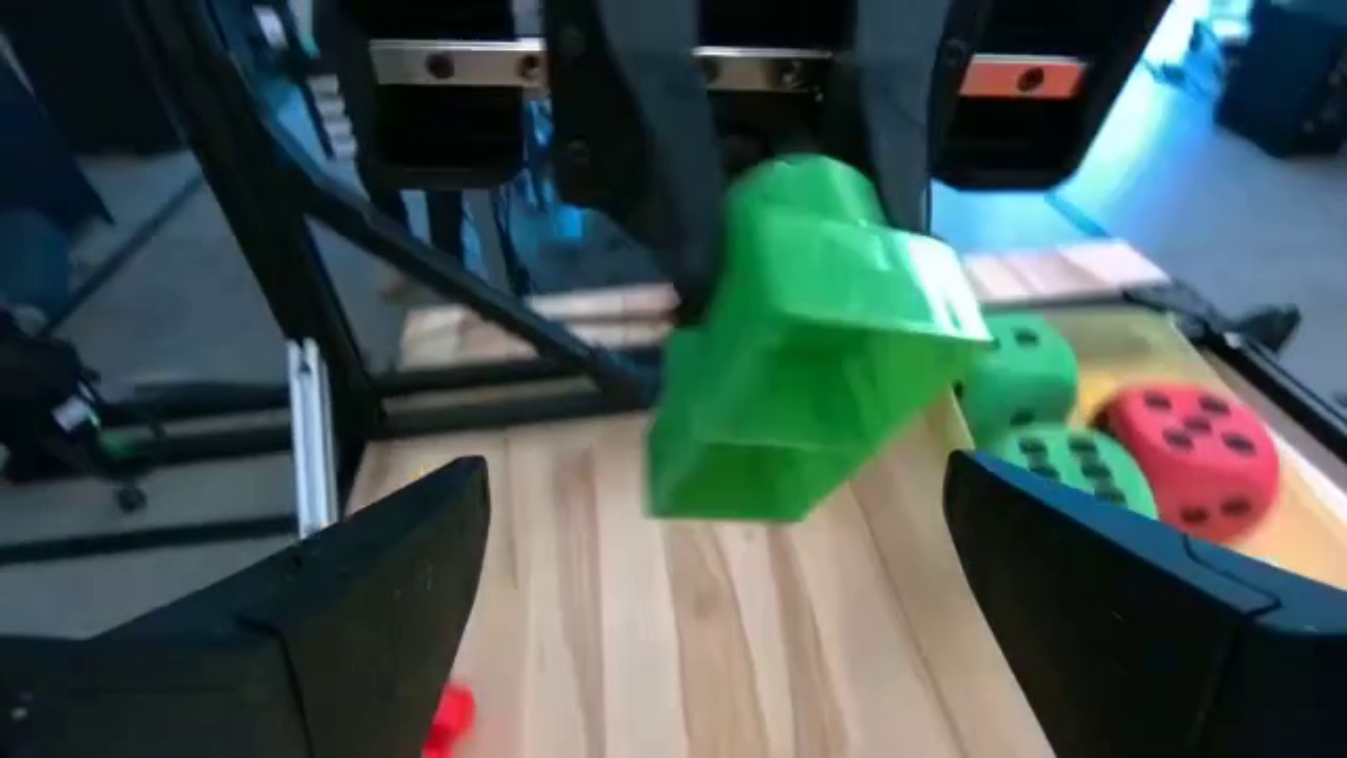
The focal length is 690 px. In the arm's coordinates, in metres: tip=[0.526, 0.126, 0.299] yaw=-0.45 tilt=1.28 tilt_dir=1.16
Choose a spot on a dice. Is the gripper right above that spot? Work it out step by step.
Dice: pixel (1179, 455)
Spot straight below the gripper: (736, 492)
Offset right in the picture ≈ 0.262 m
Offset up in the picture ≈ 0.213 m
Picture right, in the arm's axes = (cos(yaw), sin(yaw)) = (cos(-0.45), sin(-0.45)) = (0.900, -0.435)
Picture up, in the arm's axes = (-sin(yaw), cos(yaw)) = (0.435, 0.900)
Move = offset right × picture right + offset up × picture up = 0.262 × (0.900, -0.435) + 0.213 × (0.435, 0.900) = (0.328, 0.078) m
Goal = tip + move = (0.526, 0.126) + (0.328, 0.078) = (0.854, 0.204) m
Length of the move = √(0.328² + 0.078²) = 0.337 m
Lined up (within 0.02 m)? 0.337 ≥ 0.02, so no
